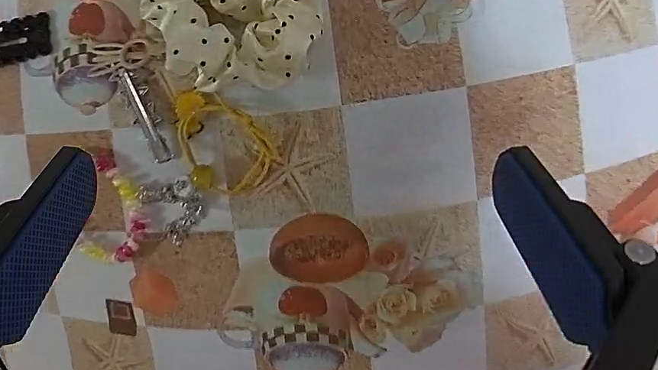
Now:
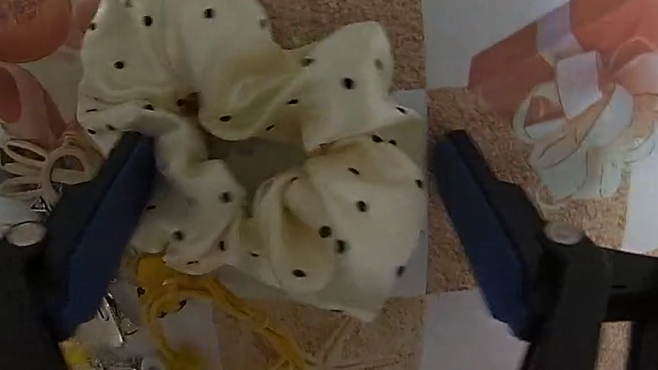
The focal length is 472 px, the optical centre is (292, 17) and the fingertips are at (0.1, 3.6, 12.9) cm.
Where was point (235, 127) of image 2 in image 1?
[228, 6]
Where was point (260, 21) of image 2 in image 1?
out of view
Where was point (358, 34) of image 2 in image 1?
out of view
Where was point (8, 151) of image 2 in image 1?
[94, 51]
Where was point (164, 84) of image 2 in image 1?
out of view
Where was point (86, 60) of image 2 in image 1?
out of view
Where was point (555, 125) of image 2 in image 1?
[401, 1]
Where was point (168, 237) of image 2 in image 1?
[196, 65]
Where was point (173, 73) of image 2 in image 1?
out of view
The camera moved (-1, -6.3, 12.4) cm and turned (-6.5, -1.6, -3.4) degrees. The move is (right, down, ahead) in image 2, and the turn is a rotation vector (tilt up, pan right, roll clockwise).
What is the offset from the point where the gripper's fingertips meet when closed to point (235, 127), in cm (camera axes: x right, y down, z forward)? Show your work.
Same point in image 1: (228, 6)
Lens distortion: small
With the camera's turn undone = (228, 6) rotated by (6.5, 1.6, 3.4) degrees = (243, -51)
Parallax in y = -51 − 127 = -178 px
Pixels from centre = -51 − 17 = -68 px
Depth = (focal length × move down − pixels from centre × move ahead) ÷ parallax = (472 × (-6.3) − (-68) × 12.4) ÷ (-178) = (-2973.6 − (-843.2)) ÷ (-178) = -2130.4 ÷ (-178) = 12.0 cm
Right of the camera = (x − centre x) × depth ÷ focal length = (235 − 292) × 12.0 ÷ 472 = -1.4 cm
Down from the camera = (y − centre y) × depth ÷ focal length = (127 − 17) × 12.0 ÷ 472 = 2.8 cm
From the fingertips = (right, down, depth) − fingertips = (-1.4, 2.8, 12.0) − (0.1, 3.6, 12.9) = (-1.5, -0.8, -0.9) cm
Between the fingers? yes
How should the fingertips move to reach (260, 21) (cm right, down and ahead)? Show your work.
Same point in image 1: out of view, so can't triangulate
Depth by eye ≈ 11.4 cm
Right of the camera = (x − centre x) × depth ÷ focal length = (260 − 292) × 11.4 ÷ 472 = -0.8 cm
Down from the camera = (y − centre y) × depth ÷ focal length = (21 − 17) × 11.4 ÷ 472 = 0.1 cm
From the fingertips = (right, down, depth) − fingertips = (-0.8, 0.1, 11.4) − (0.1, 3.6, 12.9) = (-0.9, -3.5, -1.5) cm
Between the fingers? no
